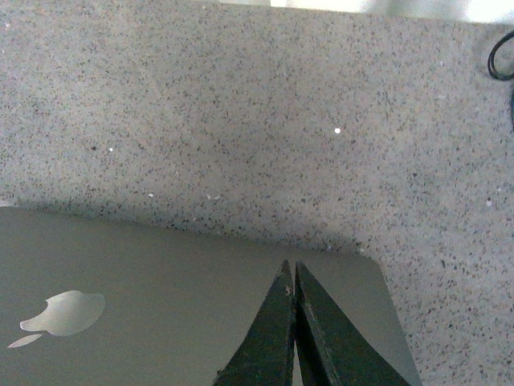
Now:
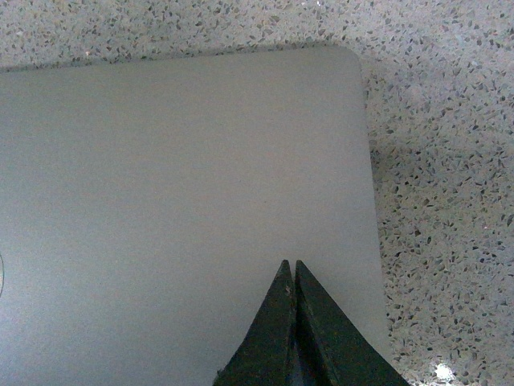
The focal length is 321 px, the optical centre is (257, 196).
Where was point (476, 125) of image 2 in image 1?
[450, 326]
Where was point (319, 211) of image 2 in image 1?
hidden
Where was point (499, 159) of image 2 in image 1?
[464, 354]
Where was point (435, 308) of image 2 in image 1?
out of view
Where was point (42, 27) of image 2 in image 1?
[167, 195]
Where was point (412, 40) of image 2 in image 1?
[412, 260]
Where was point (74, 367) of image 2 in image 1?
out of view
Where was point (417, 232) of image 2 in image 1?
out of view
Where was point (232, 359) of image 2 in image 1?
on the gripper
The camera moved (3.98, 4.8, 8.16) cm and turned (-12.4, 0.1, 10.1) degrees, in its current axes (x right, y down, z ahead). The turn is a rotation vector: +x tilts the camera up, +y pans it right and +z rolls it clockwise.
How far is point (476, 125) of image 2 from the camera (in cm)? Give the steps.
In image 1: (450, 326)
Lens distortion: small
Corrected for the turn = (450, 326) rotated by (12.4, -0.1, -10.1) degrees = (453, 218)
Disparity in y = 218 - 125 = 93 px
Pixels from centre = 218 - 196 = 22 px
Depth = (focal length * move down - pixels from centre * move ahead) / disparity = (321 * 4.8 - 22 * 8.16) / 93 = (1540.8 - 179.52) / 93 = 1361.28 / 93 = 14.6 cm
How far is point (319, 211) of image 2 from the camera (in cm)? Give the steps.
In image 1: hidden, so can't triangulate
Depth by eye ≈ 13.0 cm
